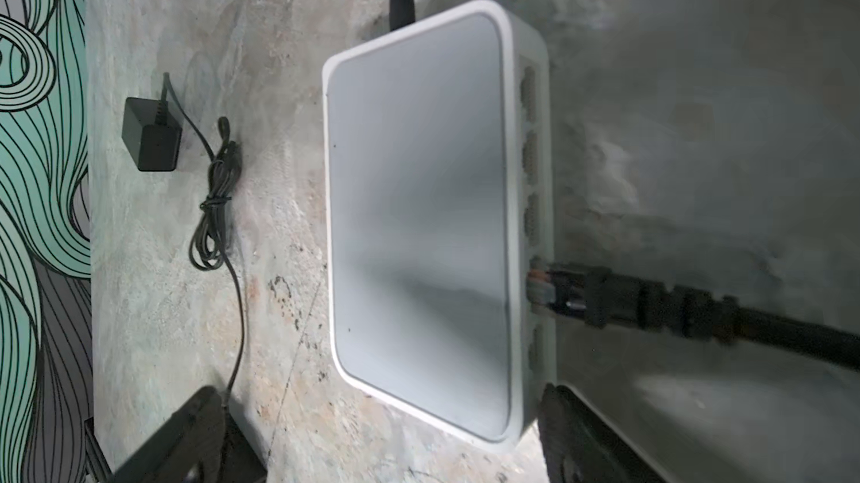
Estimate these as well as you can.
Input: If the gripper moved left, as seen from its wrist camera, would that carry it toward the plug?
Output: No.
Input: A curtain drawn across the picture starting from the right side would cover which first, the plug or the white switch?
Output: The plug.
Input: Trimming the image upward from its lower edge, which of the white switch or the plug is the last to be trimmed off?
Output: The white switch.
